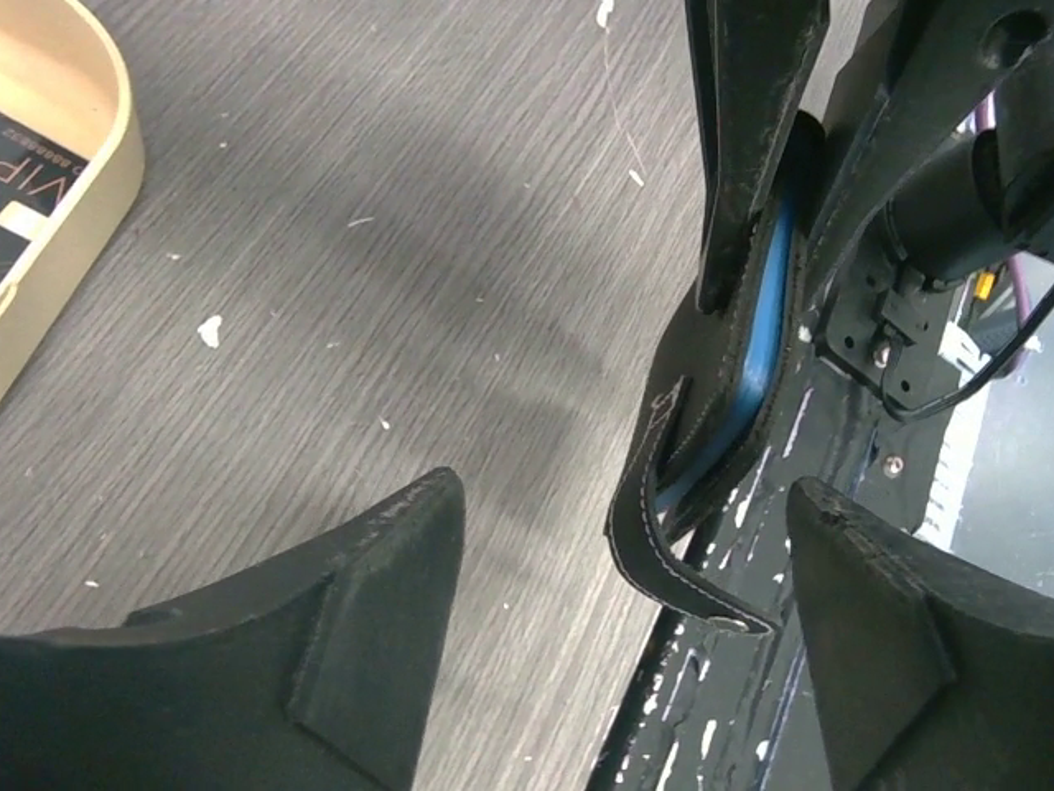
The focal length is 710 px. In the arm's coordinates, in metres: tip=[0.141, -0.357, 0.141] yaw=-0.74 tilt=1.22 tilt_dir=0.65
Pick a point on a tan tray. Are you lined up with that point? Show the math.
Tan tray: at (25, 50)
Going straight down, the gripper lands at: (621, 485)
Offset right in the image ~ -0.152 m
Offset up in the image ~ 0.137 m
Image right, in the arm's axes = (cos(yaw), sin(yaw)) = (cos(-0.74), sin(-0.74)) = (0.738, -0.674)
Image up, in the arm's axes = (-sin(yaw), cos(yaw)) = (0.674, 0.738)
Move = offset right * image right + offset up * image up = -0.152 * (0.738, -0.674) + 0.137 * (0.674, 0.738) = (-0.020, 0.204) m
Goal = tip + move = (0.141, -0.357) + (-0.020, 0.204) = (0.121, -0.153) m
Length of the move = sqrt((-0.020)**2 + 0.204**2) = 0.205 m
Lined up (within 0.02 m)? 0.205 >= 0.02, so no
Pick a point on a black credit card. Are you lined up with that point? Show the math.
Black credit card: at (5, 172)
Going straight down, the gripper lands at: (621, 485)
Offset right in the image ~ -0.149 m
Offset up in the image ~ 0.097 m
Image right, in the arm's axes = (cos(yaw), sin(yaw)) = (cos(-0.74), sin(-0.74)) = (0.738, -0.674)
Image up, in the arm's axes = (-sin(yaw), cos(yaw)) = (0.674, 0.738)
Move = offset right * image right + offset up * image up = -0.149 * (0.738, -0.674) + 0.097 * (0.674, 0.738) = (-0.045, 0.172) m
Goal = tip + move = (0.141, -0.357) + (-0.045, 0.172) = (0.096, -0.185) m
Length of the move = sqrt((-0.045)**2 + 0.172**2) = 0.178 m
Lined up (within 0.02 m)? 0.178 >= 0.02, so no
